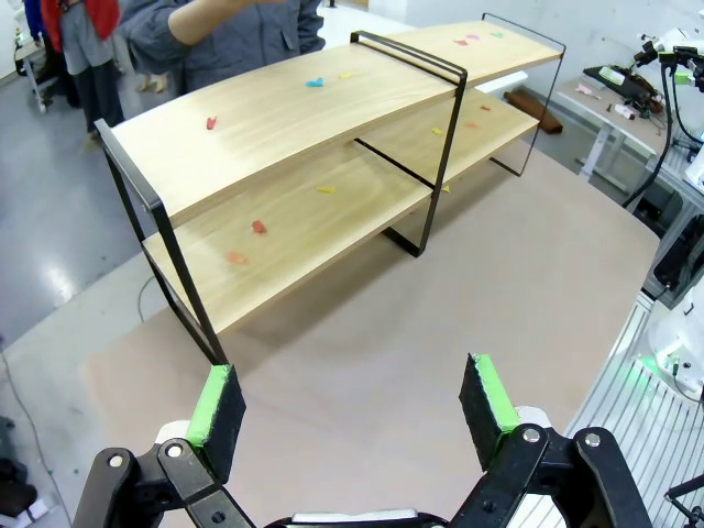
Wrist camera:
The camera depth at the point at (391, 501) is 0.47 m.
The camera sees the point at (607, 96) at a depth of 1.63 m.
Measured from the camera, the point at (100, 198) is 2.07 m away.
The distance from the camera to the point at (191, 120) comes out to 0.38 m.
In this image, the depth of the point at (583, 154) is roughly 2.76 m.
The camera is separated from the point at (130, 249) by 1.85 m.
